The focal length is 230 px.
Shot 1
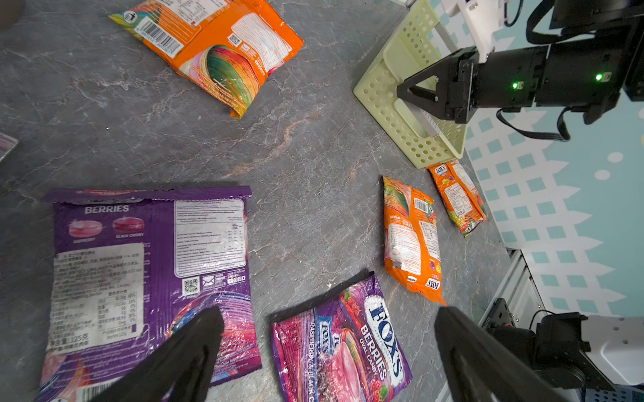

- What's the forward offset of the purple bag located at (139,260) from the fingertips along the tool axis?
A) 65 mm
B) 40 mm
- A)
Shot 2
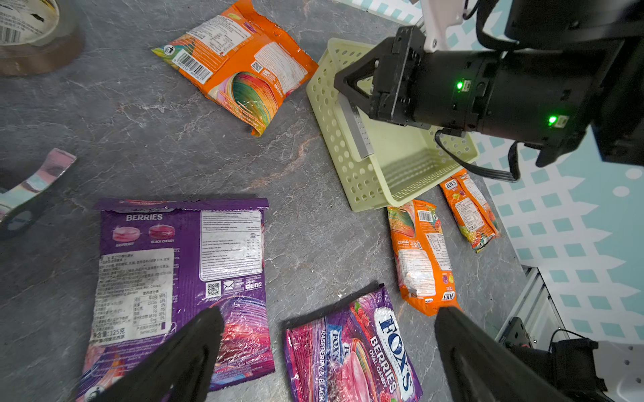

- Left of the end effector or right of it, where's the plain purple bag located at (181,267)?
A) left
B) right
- A)
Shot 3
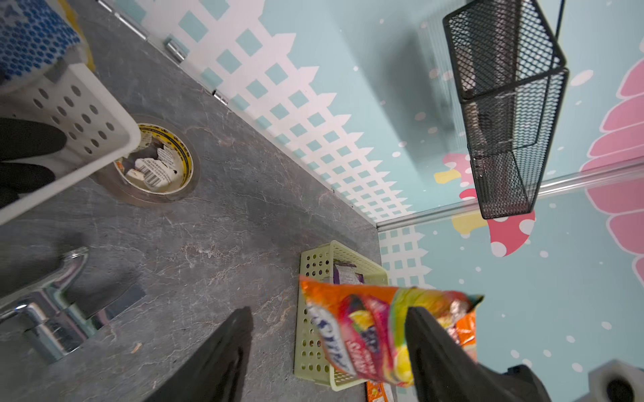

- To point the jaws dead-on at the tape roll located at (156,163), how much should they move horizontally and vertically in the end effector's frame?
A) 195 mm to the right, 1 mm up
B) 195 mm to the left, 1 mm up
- B)
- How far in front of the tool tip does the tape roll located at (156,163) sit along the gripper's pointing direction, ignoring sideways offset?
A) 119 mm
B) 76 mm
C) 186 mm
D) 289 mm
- C)
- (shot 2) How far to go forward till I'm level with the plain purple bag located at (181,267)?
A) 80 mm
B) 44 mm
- A)
